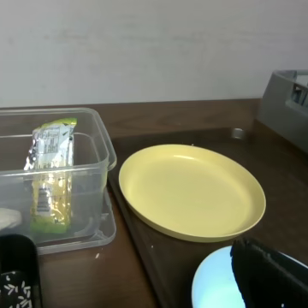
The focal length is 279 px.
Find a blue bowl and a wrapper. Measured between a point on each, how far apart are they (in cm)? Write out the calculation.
Blue bowl: pixel (214, 278), depth ≈ 23.8 cm
Wrapper: pixel (50, 174), depth ≈ 24.1 cm
Gap across the image ≈ 16.7 cm
Depth gap = 24.1 - 23.8 = 0.3 cm
Distance = √(gap across the image² + depth gap²) = √(16.7² + 0.3²) = 16.7 cm
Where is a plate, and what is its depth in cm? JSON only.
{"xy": [191, 190], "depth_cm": 37.4}
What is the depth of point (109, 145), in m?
0.273
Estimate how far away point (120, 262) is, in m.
0.278
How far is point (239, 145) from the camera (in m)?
0.485
